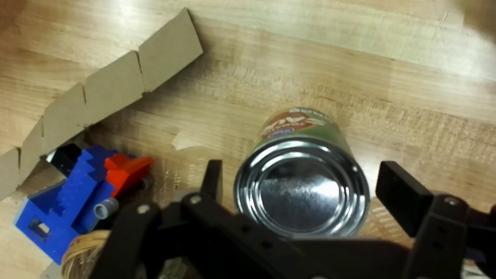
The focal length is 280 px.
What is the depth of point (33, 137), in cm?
24.3
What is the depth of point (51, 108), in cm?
23.2
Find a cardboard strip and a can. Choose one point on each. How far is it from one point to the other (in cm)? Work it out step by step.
Cardboard strip: at (171, 49), depth ≈ 19.4 cm
Can: at (302, 194), depth ≈ 14.1 cm
Offset across the image ≈ 11.9 cm
Depth offset = 19.4 - 14.1 = 5.3 cm
Distance = √(offset across the image² + depth offset²) = √(11.9² + 5.3²) = 13.0 cm
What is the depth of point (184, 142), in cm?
23.0
